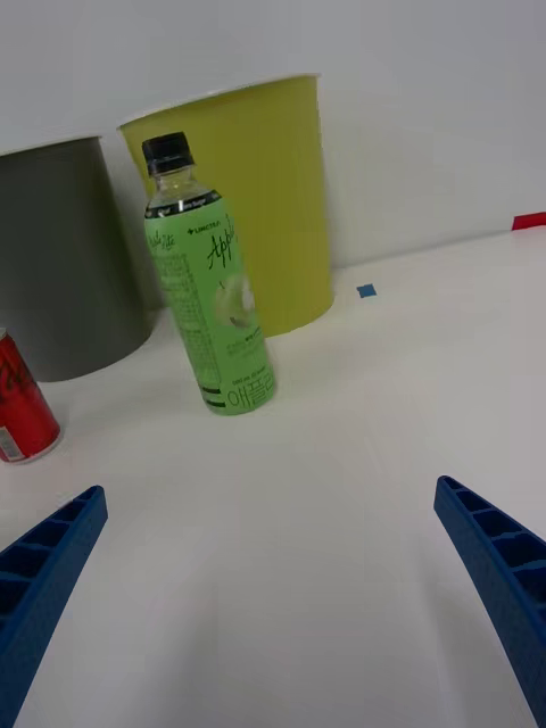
What's the grasp width for the green bottle (metres)?
0.058 metres
In this picture, how far from the camera is the green bottle (metres)?
0.293 metres
how long the green bottle in real life
In metres, please.
0.204 metres
